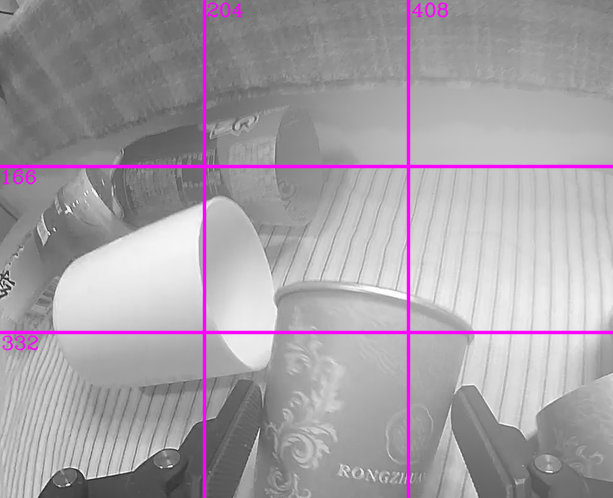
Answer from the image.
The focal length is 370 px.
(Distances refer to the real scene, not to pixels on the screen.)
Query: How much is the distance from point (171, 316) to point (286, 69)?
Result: Around 0.136 meters.
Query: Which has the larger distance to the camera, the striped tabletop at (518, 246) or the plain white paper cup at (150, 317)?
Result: The striped tabletop.
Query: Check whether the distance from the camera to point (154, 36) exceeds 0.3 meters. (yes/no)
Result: No.
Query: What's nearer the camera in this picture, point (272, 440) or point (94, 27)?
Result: Point (272, 440).
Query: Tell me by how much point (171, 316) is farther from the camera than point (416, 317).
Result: Around 0.028 meters.
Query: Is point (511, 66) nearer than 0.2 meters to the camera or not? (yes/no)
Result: Yes.
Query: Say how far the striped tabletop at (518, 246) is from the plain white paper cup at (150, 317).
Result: Around 0.172 meters.
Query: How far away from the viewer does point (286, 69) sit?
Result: Around 0.181 meters.
